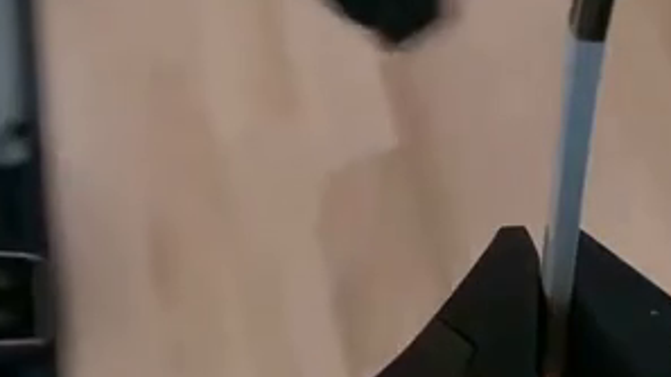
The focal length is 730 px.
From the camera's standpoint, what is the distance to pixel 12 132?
1.420ft

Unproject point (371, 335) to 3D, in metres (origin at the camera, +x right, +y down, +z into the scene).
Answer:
(0.016, 0.059, 0.304)

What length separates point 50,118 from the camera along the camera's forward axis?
421 millimetres

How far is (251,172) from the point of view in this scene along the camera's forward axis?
34.8cm

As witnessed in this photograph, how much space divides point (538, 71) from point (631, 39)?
39 mm

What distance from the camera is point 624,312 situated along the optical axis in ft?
0.242

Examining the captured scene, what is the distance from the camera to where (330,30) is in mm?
339

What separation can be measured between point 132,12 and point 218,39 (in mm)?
62

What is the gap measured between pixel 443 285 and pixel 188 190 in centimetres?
13.8

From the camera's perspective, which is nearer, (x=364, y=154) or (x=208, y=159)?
(x=364, y=154)

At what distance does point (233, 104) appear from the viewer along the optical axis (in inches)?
14.19

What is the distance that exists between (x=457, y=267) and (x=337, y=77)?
0.103m

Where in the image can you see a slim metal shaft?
[568,147]

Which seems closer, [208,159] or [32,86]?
[208,159]

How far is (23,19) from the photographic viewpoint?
1.468ft

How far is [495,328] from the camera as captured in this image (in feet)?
0.235

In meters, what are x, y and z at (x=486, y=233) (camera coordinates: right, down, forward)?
(0.060, 0.018, 0.285)

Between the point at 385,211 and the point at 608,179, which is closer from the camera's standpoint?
the point at 608,179
